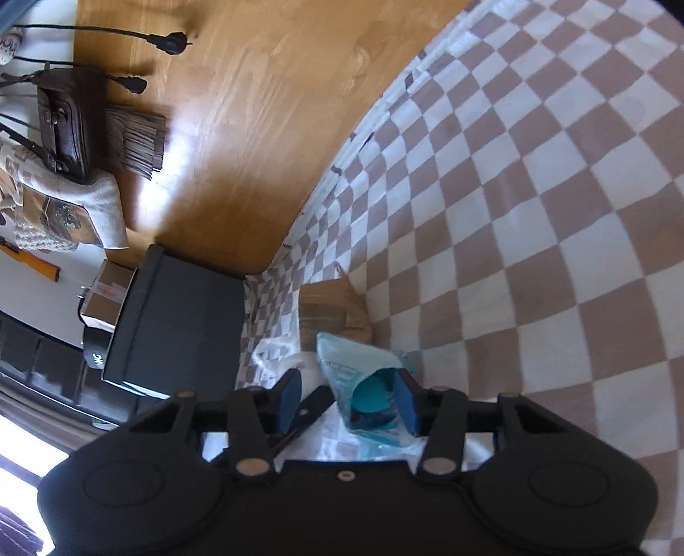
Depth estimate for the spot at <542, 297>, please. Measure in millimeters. That's 147 mm.
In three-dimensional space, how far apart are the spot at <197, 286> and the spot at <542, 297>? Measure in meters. Roughly 0.790 m in a straight line.
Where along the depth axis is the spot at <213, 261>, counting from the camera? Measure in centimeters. Around 78.5 cm.
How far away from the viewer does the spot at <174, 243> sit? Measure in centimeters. I'd say 72.5 cm.
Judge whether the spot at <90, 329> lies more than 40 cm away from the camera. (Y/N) Y
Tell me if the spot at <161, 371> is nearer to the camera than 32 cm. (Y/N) N
